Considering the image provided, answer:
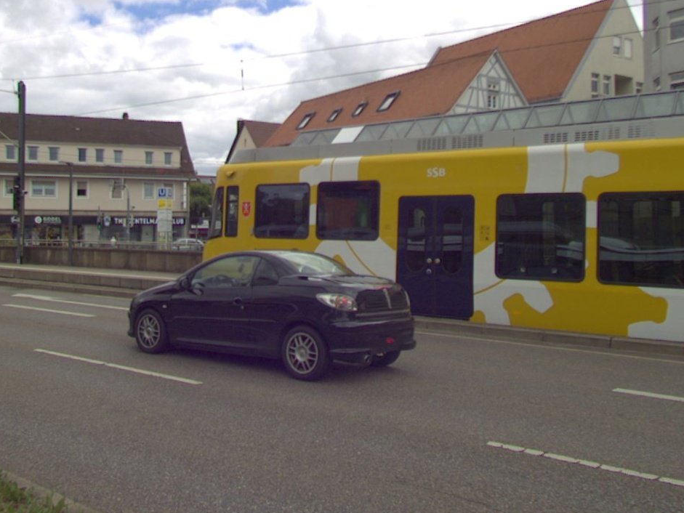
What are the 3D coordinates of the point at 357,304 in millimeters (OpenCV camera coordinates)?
(135, 457, 7363)

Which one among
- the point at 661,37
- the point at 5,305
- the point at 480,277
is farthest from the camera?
the point at 661,37

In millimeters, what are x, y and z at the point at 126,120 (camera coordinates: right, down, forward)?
(-21059, -12884, 68489)

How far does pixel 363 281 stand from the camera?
24.3 feet

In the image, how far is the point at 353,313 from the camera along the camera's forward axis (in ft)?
23.6

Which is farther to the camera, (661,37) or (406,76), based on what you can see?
(406,76)

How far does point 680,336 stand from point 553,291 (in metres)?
1.94

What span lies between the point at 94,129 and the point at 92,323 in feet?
190

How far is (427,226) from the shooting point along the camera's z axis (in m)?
13.9

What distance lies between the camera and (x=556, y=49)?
50663mm

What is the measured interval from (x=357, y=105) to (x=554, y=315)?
36.2 metres

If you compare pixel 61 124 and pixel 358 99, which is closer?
pixel 358 99

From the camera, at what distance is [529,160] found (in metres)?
13.0

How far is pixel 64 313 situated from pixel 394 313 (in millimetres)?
8850

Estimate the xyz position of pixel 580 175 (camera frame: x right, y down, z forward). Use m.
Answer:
(3.91, -1.33, 12.57)

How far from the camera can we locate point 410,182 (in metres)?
14.2

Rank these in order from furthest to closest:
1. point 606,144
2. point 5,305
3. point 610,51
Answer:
point 610,51
point 5,305
point 606,144

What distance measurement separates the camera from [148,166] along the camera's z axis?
63.9 meters

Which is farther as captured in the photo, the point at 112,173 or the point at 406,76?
the point at 112,173

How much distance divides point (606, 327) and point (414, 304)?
251 inches

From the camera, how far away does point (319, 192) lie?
50.3 feet

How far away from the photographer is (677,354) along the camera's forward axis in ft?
36.2

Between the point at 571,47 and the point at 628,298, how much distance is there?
136ft
